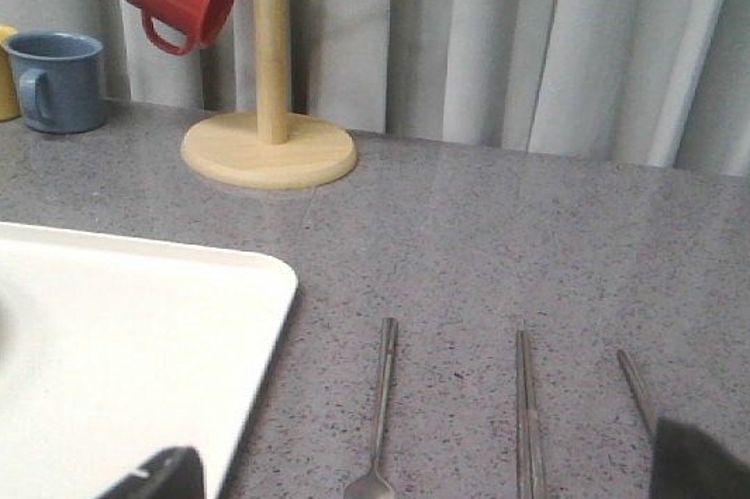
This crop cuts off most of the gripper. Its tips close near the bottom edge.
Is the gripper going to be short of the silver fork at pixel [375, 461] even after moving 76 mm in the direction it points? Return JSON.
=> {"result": true}
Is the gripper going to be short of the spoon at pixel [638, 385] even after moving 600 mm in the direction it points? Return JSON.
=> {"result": false}
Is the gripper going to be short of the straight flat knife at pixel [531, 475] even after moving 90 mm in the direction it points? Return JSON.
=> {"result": true}
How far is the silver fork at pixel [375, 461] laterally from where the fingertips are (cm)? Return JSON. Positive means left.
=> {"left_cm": 2.6}
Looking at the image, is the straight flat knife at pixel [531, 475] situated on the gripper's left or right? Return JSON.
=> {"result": "right"}
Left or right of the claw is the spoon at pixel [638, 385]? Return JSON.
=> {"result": "right"}
